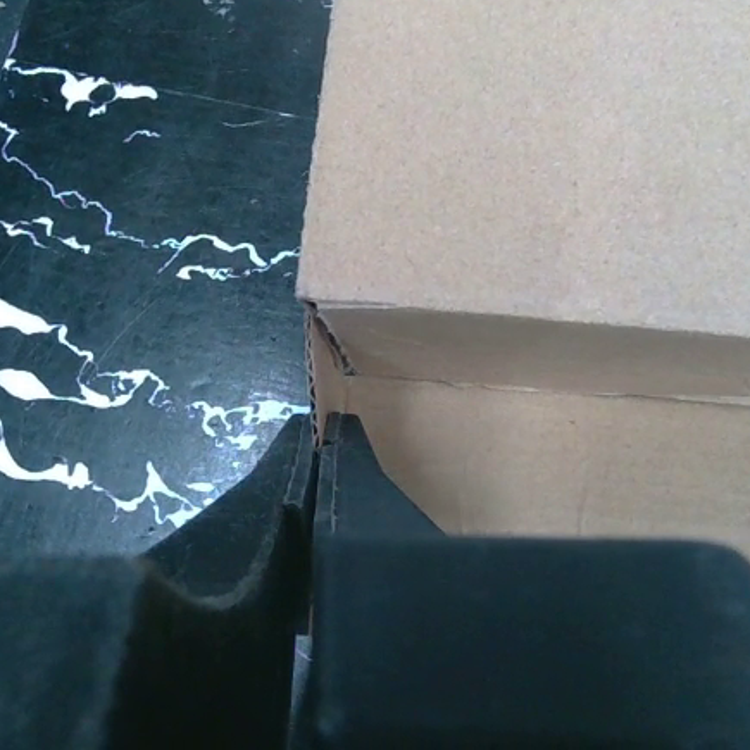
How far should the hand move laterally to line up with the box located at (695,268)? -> 5.7 centimetres right to line up with the box.
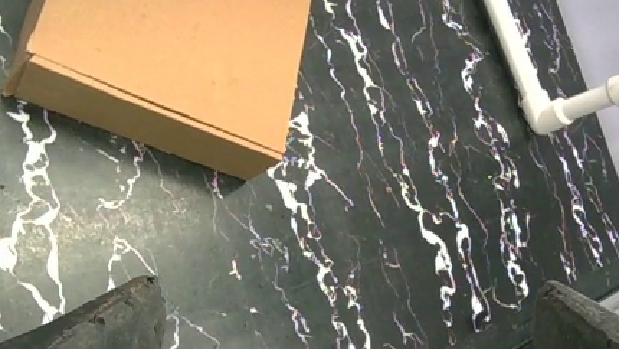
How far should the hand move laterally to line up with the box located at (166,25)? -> 13.1 centimetres left to line up with the box.
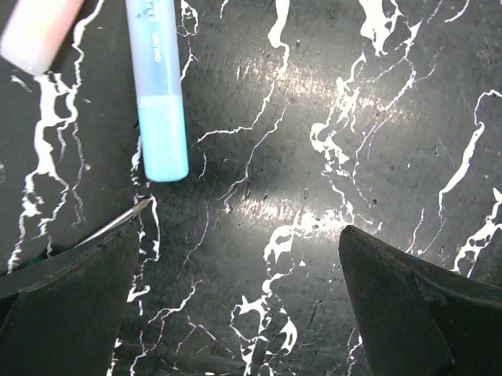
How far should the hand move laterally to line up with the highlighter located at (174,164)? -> 3.5 centimetres left to line up with the highlighter located at (174,164).
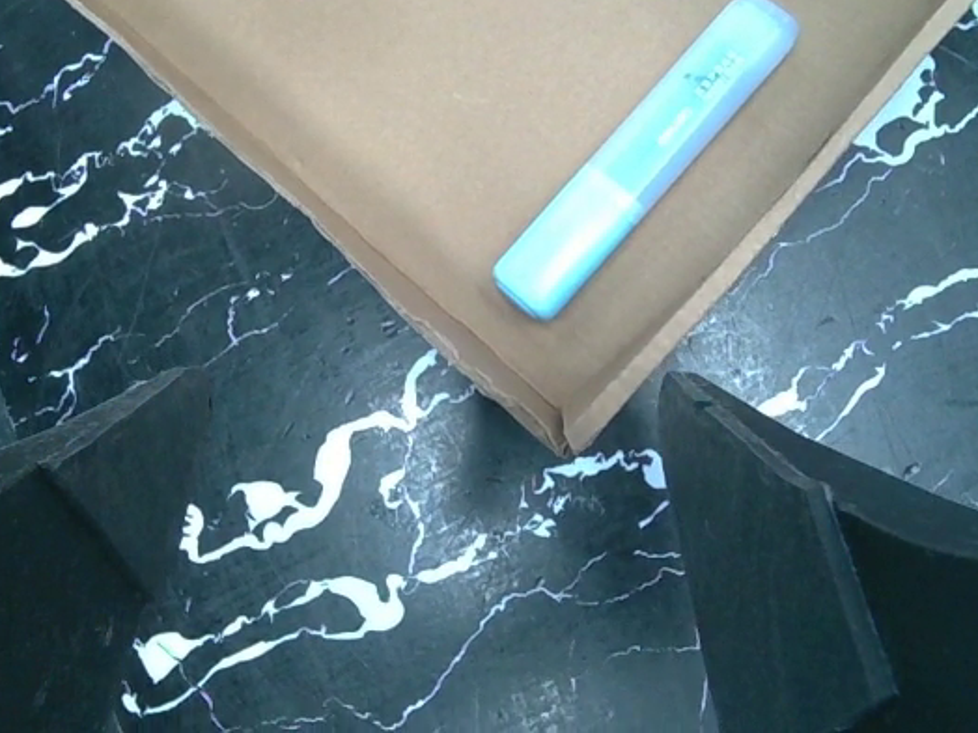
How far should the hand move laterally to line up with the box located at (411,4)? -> 1.0 centimetres left to line up with the box.
